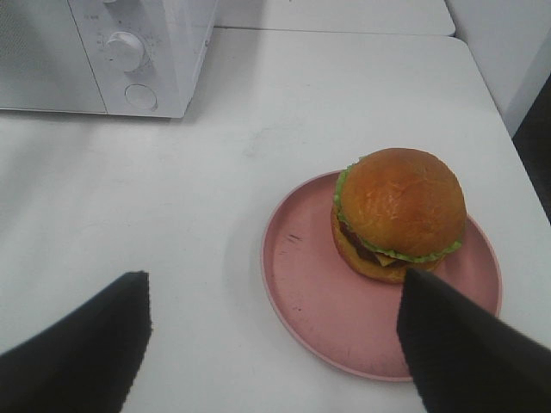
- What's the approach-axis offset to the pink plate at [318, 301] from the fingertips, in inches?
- 8.3in or so.
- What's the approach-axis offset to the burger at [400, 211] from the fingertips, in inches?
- 7.2in or so.
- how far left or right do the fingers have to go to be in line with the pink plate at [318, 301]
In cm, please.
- My estimate is 4.1cm right.
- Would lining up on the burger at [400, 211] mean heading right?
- yep
